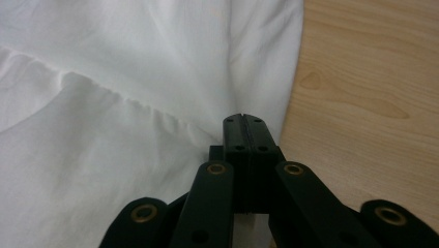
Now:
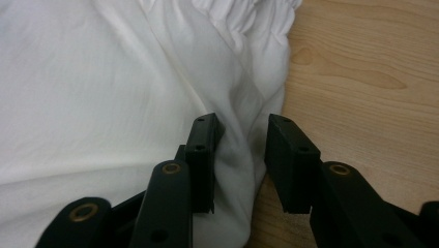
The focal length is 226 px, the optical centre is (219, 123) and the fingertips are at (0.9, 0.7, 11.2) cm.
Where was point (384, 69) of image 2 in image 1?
[388, 98]
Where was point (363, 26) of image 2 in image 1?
[368, 54]
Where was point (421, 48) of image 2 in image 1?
[422, 79]
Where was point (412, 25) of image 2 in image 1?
[413, 56]
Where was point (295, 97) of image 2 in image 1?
[304, 122]
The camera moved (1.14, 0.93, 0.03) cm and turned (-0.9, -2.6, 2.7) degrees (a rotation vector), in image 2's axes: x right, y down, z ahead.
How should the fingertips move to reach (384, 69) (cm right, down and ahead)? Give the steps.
Same point in image 1: (388, 98)
Lens distortion: small
Without the rotation = (388, 98) rotated by (0.9, 2.6, -2.7) degrees = (403, 85)
Shift in x = 403 - 384 = 19 px
Pixels from centre = 403 - 219 = 184 px
Depth = (focal length * move right - pixels from centre * move ahead) / shift = (226 * 1.14 - 184 * 0.03) / 19 = (257.64 - 5.52) / 19 = 252.12 / 19 = 13.3 cm
Right of the camera: about 9.9 cm
Down from the camera: about -3.2 cm
From the fingertips = (right, down, depth) - fingertips = (9.9, -3.2, 13.3) - (0.9, 0.7, 11.2) = (9.0, -3.9, 2.1) cm
Between the fingers? no
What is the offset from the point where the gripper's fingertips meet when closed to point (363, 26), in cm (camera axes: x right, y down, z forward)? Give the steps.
Same point in image 1: (368, 54)
Lens distortion: small
Without the rotation = (368, 54) rotated by (0.9, 2.6, -2.7) degrees = (380, 40)
Shift in x = 380 - 363 = 17 px
Pixels from centre = 380 - 219 = 161 px
Depth = (focal length * move right - pixels from centre * move ahead) / shift = (226 * 1.14 - 161 * 0.03) / 17 = (257.64 - 4.83) / 17 = 252.81 / 17 = 14.9 cm
Right of the camera: about 9.7 cm
Down from the camera: about -6.5 cm
From the fingertips = (right, down, depth) - fingertips = (9.7, -6.5, 14.9) - (0.9, 0.7, 11.2) = (8.8, -7.2, 3.7) cm
Between the fingers? no
